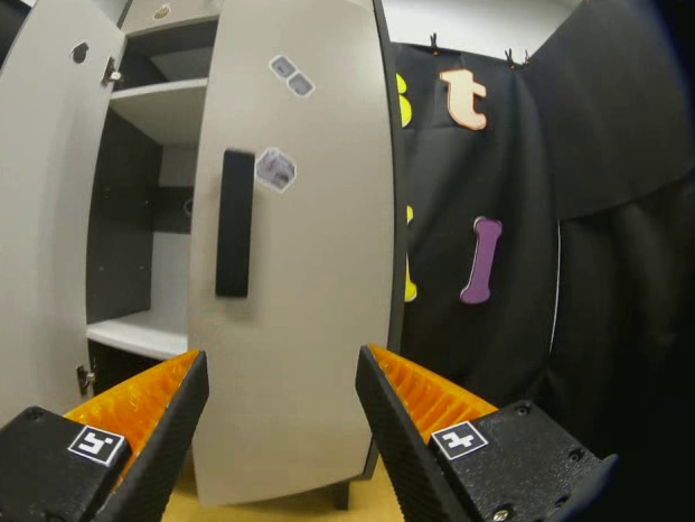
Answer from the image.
[request] What's the distance to the spot at pixel (343, 440) from the camera position? Use millimetres.
[reply] about 386 mm
[request] Could you check if the spot at pixel (97, 71) is closer to the camera than 200 mm? Answer yes or no.
[reply] no
[request] How much distance separates the camera from the spot at pixel (263, 445)? Use millimetres.
[reply] about 367 mm
[request] Find the depth of the spot at pixel (17, 195). Use millimetres.
[reply] about 272 mm
[request] Work out how far the spot at pixel (235, 370) is from the camera's viewpoint. Use millimetres.
[reply] about 355 mm
[request] In this picture, how far from the camera is the spot at pixel (217, 130)? Use millimetres.
[reply] about 334 mm
[request] Less than 800 mm between the lens and the spot at pixel (274, 476)? Answer yes or no.
[reply] yes
